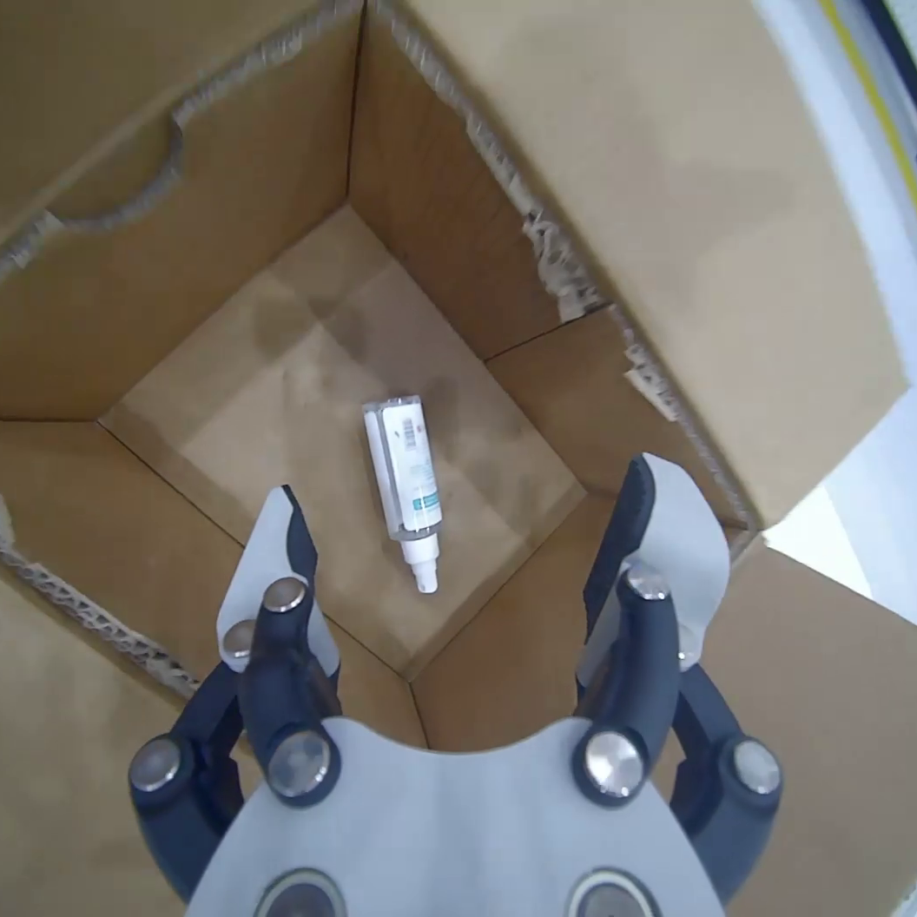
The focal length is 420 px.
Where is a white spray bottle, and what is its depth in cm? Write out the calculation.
Pixel: (408, 488)
Endpoints: (390, 399), (427, 594)
Span in pixels = sqrt((427 - 390)^2 + (594 - 399)^2) = 198 px
Physical span: about 14.0 cm
Distance from the camera = focal length * physical span / span in pixels = 420 * 14.0 / 198 = 29.7 cm
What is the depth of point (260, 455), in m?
0.285
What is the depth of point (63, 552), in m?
0.149
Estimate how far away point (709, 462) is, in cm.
21.3
